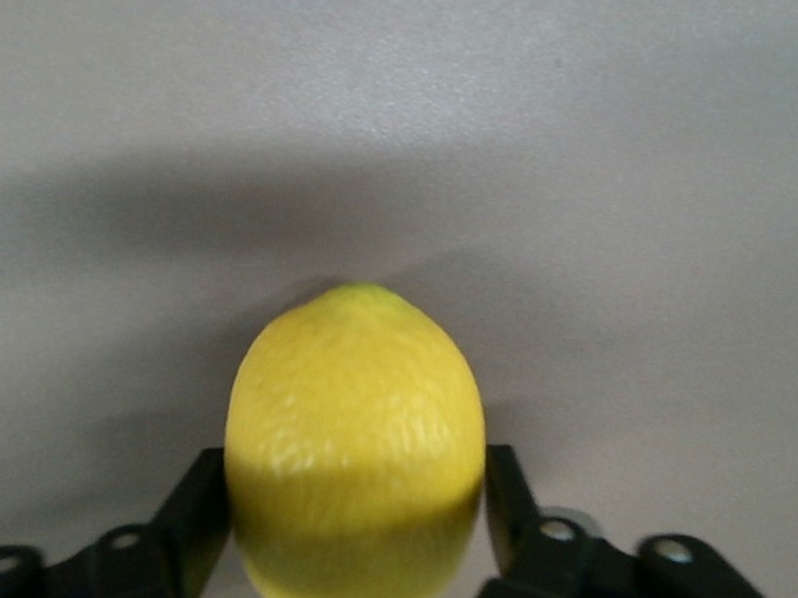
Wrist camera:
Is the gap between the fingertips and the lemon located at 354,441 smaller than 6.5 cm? yes
